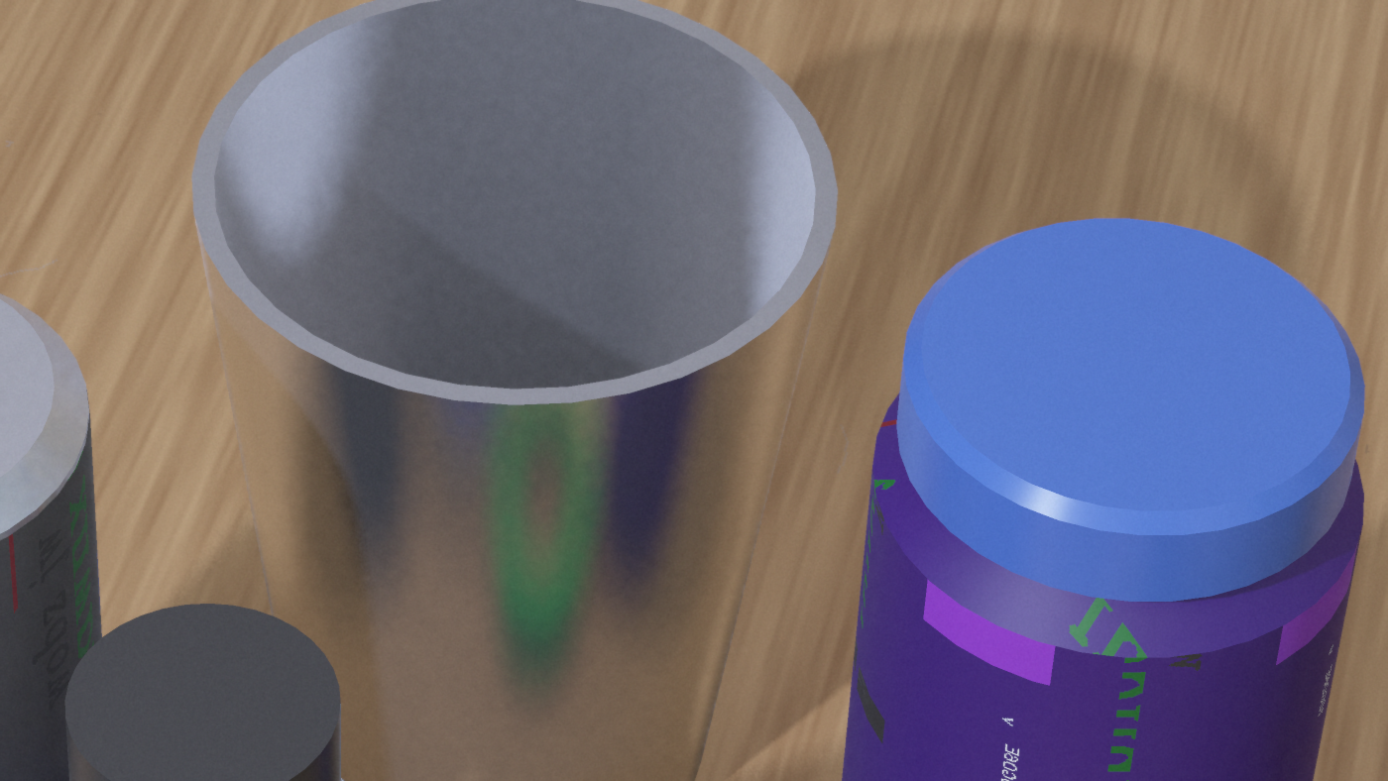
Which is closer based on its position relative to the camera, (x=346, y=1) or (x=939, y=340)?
(x=939, y=340)

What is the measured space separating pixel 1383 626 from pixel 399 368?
0.524ft

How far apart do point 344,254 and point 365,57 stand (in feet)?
0.104

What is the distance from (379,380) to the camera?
0.634 metres

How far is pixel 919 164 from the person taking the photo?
83.8 cm

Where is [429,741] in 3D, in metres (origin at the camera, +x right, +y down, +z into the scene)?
(-0.037, 0.049, 0.691)

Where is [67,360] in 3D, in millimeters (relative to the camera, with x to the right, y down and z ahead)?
(-76, -4, 601)

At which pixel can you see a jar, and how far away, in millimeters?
(1108, 517), 571 millimeters

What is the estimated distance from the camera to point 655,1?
34.13 inches

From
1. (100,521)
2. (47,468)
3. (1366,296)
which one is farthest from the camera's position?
(1366,296)

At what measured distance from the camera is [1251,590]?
23.02 inches

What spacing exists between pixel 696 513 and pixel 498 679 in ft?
0.125

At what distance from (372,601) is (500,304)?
0.227 ft

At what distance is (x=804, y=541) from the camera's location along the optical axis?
2.527 feet

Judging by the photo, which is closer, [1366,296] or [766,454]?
[766,454]

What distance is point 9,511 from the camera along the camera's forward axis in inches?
22.91

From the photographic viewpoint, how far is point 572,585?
0.663 metres

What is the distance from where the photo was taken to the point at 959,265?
602mm
